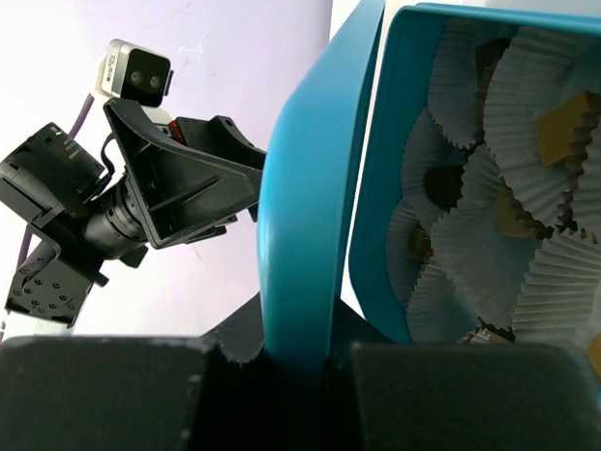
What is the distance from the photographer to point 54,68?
1.799 feet

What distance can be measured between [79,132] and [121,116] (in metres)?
0.44

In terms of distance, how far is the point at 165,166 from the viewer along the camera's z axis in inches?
9.55

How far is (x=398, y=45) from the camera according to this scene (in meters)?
0.20

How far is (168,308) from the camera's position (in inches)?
31.47

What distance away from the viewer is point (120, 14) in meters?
0.53

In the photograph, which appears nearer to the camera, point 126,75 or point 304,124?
point 304,124

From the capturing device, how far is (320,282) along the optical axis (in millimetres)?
62

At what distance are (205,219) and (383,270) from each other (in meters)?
0.13

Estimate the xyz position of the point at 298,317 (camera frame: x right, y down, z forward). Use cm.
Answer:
(0.0, 1.6, 6.4)

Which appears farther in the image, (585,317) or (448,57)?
(448,57)

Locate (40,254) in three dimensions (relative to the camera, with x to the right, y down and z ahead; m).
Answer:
(-0.218, 0.024, 0.318)

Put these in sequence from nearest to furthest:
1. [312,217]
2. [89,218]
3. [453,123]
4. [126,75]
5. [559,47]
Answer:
[312,217]
[559,47]
[453,123]
[126,75]
[89,218]

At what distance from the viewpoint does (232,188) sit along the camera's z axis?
0.23m

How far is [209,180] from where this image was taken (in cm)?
23.2

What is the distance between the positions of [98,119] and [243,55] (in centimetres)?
24.7

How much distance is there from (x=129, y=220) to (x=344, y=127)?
0.900 feet

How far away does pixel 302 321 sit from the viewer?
0.06 m

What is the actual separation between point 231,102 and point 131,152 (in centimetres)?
40.0

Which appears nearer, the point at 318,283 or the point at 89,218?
the point at 318,283

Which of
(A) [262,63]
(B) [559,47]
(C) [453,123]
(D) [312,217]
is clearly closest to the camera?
(D) [312,217]

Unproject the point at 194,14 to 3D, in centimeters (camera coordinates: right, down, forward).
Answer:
(-15.3, -30.3, 53.9)

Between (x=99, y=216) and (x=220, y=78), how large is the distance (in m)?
0.36
